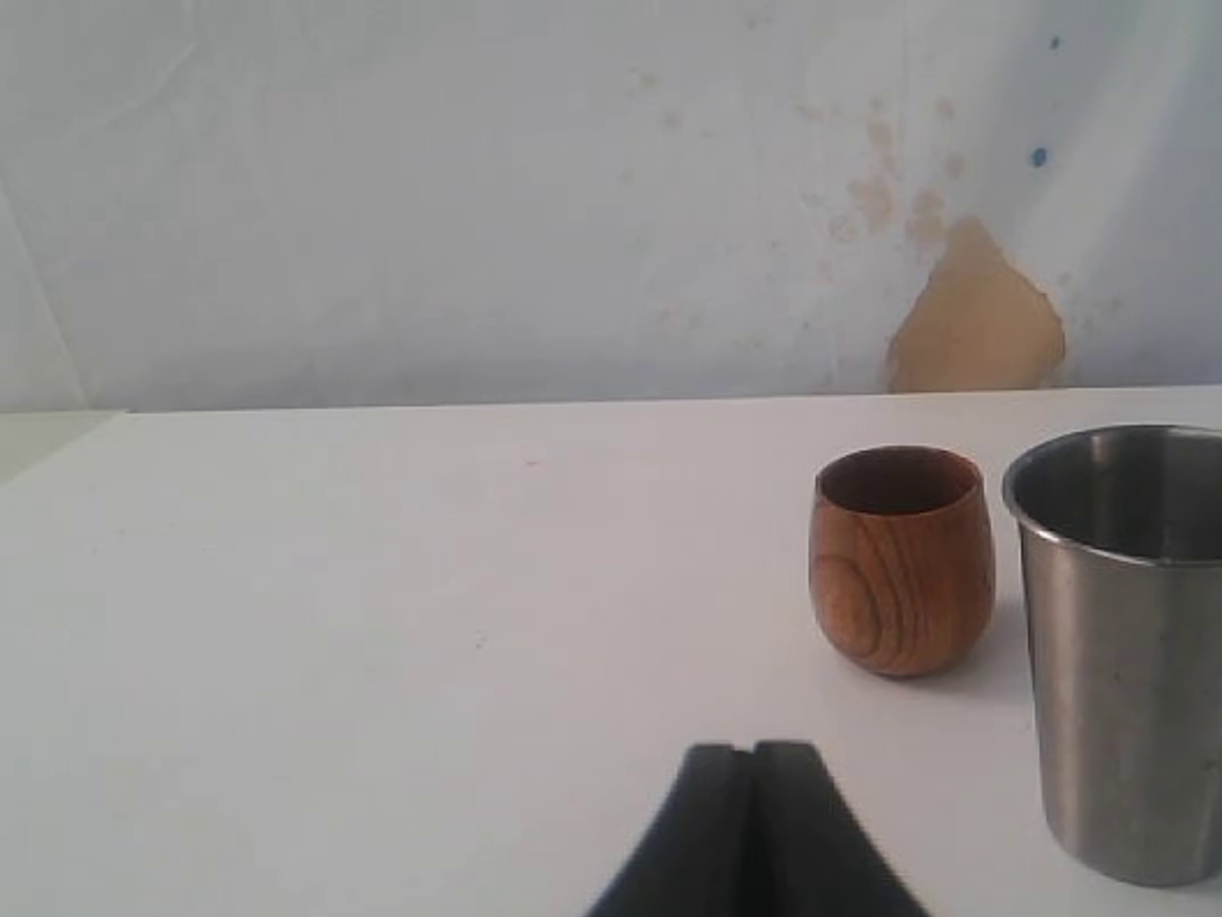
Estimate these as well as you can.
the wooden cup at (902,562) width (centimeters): 7.1
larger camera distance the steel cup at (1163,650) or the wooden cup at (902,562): wooden cup
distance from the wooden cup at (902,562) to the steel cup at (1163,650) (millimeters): 129
